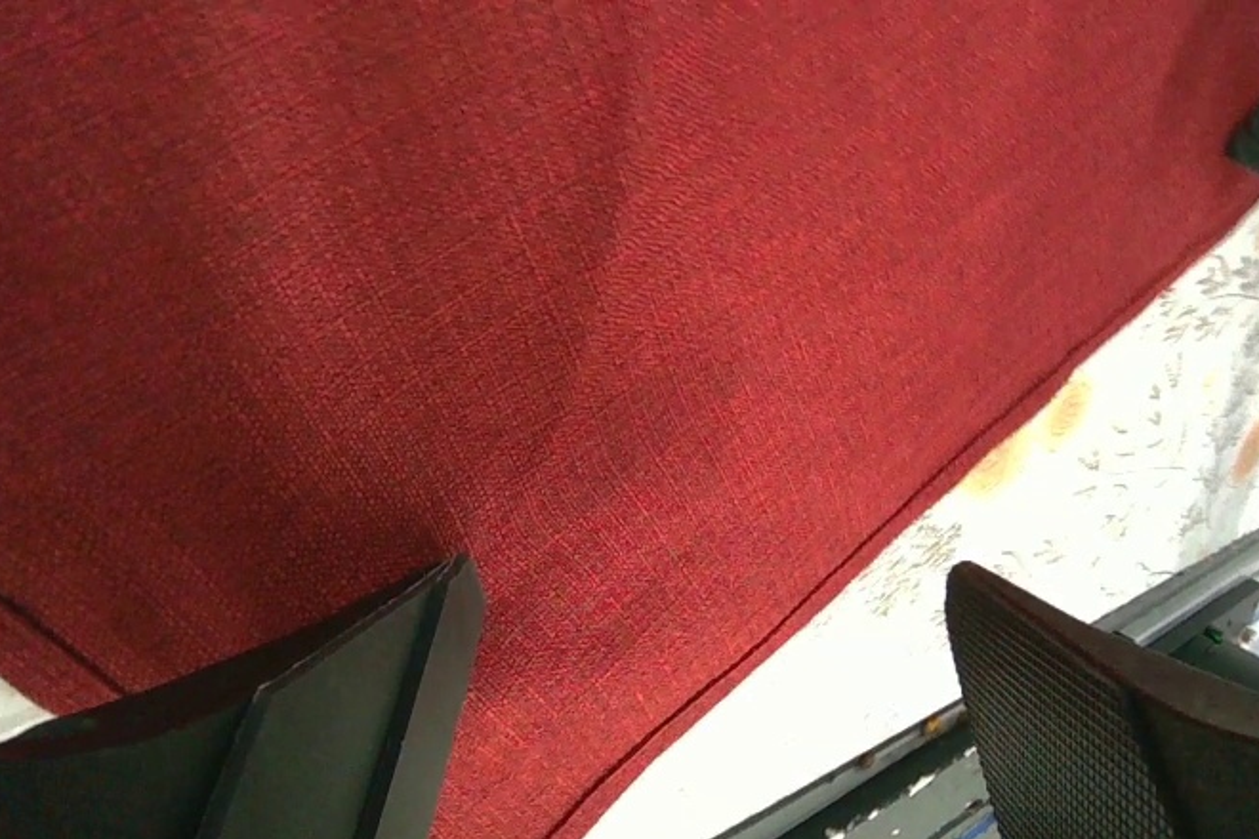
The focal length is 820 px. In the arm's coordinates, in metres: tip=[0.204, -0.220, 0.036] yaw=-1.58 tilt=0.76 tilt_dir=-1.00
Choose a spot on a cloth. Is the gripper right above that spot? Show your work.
Cloth: pixel (573, 290)
Spot straight below the gripper: (618, 507)
Gap right in the image ~ -0.006 m
Gap up in the image ~ 0.046 m
Image right, in the arm's axes = (cos(yaw), sin(yaw)) = (cos(-1.58), sin(-1.58)) = (-0.009, -1.000)
Image up, in the arm's axes = (-sin(yaw), cos(yaw)) = (1.000, -0.009)
Move = gap right * image right + gap up * image up = -0.006 * (-0.009, -1.000) + 0.046 * (1.000, -0.009) = (0.046, 0.006) m
Target = tip + move = (0.204, -0.220) + (0.046, 0.006) = (0.250, -0.214) m
Length of the move = sqrt(0.046**2 + 0.006**2) = 0.046 m
Lined up (within 0.02 m)? 0.046 >= 0.02, so no
